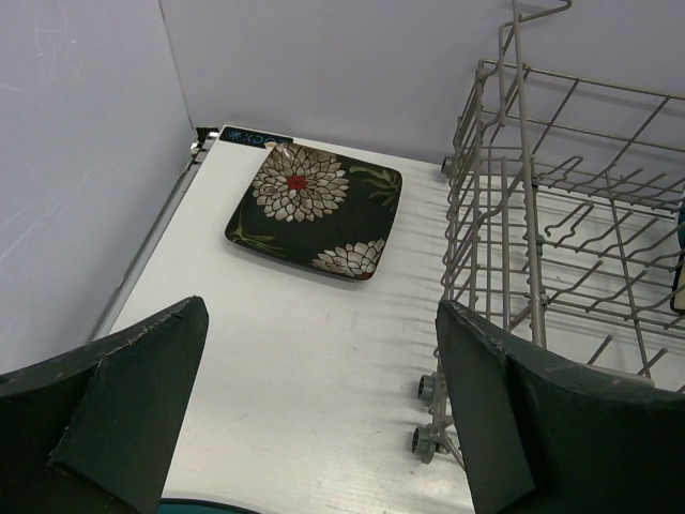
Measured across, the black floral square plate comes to 0.194 metres.
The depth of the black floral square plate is 0.560 metres.
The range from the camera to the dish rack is 0.548 metres.
